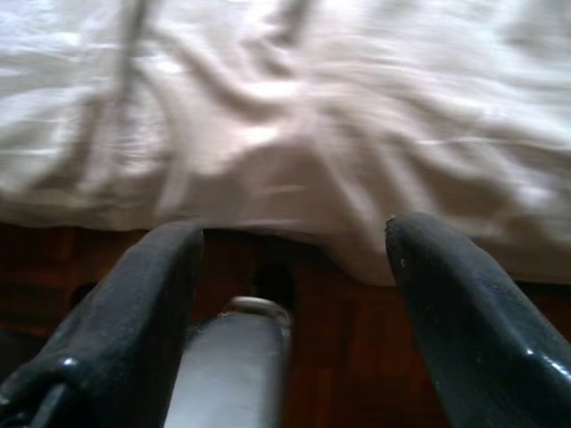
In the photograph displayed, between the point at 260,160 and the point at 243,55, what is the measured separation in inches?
2.79

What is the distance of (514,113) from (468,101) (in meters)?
0.029

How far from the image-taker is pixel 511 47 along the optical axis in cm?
22.3

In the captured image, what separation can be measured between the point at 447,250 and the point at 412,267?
0.014m

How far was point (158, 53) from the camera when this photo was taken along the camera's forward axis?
0.241 meters

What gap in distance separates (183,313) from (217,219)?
0.658ft

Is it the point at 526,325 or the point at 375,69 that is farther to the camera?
the point at 375,69

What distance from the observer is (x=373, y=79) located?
0.755 feet

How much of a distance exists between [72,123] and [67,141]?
1.4 centimetres

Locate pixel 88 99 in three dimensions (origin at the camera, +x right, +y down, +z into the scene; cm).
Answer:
(-13.5, -7.9, 24.6)

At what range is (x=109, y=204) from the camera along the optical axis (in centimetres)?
26.9

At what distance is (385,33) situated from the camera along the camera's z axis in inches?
9.05

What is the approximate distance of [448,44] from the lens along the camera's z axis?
0.744ft

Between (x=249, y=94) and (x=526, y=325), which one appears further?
(x=249, y=94)

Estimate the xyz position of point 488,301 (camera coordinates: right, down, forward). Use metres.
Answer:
(0.036, 0.016, 0.061)

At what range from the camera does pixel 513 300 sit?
0.201 feet

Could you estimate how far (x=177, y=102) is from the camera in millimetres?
240

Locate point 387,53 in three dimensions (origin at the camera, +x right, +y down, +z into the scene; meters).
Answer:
(0.069, -0.104, 0.230)

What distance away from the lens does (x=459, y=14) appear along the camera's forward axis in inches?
8.93

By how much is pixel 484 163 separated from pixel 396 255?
6.62 inches

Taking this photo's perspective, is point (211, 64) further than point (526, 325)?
Yes
